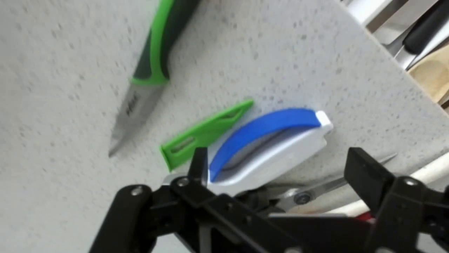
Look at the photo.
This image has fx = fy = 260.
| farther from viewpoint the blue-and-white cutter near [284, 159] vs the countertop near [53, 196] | countertop |
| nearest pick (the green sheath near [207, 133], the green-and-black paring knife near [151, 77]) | green-and-black paring knife |
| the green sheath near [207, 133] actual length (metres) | 0.096 |
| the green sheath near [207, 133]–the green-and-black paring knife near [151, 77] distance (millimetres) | 69 |
